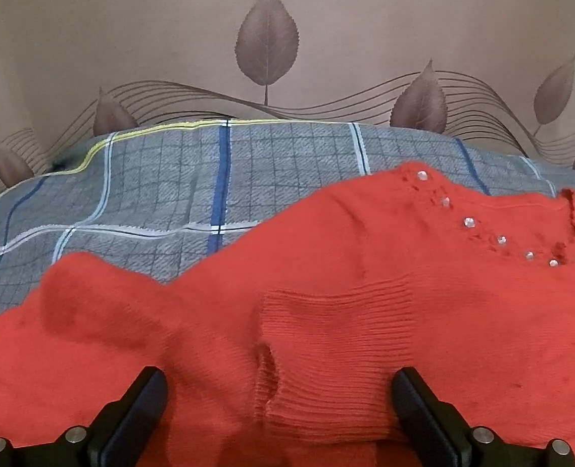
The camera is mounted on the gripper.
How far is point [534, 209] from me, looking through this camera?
7.6 inches
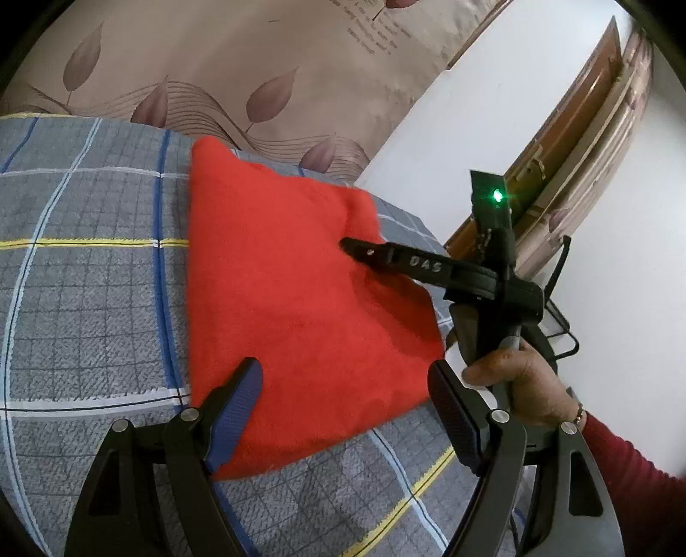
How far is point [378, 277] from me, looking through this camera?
8.8 inches
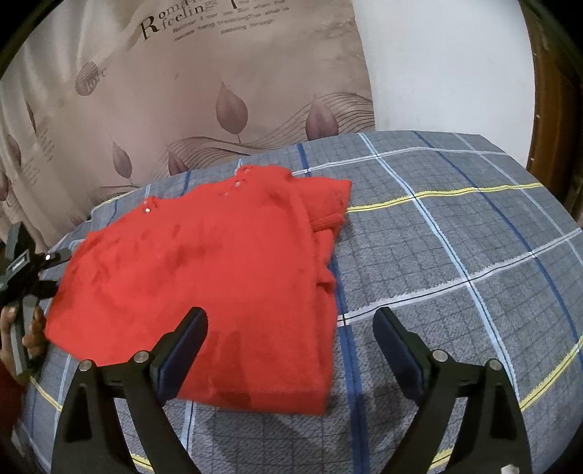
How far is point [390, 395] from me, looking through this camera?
3.8 inches
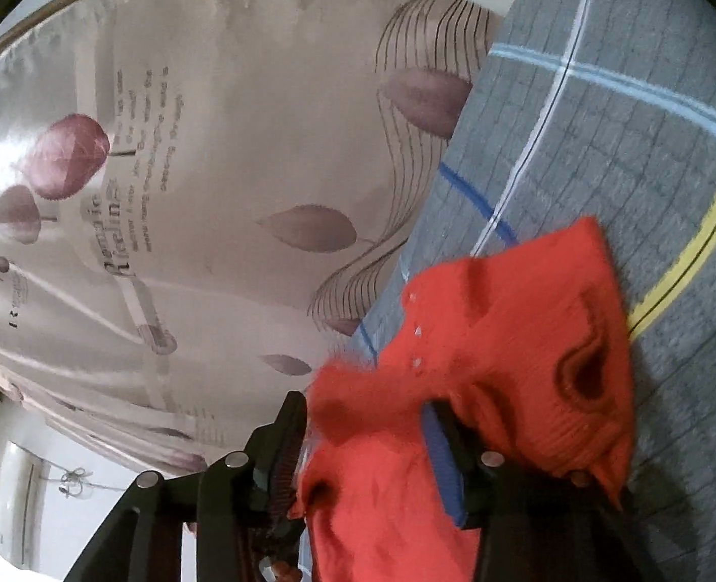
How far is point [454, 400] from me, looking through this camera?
4.0 inches
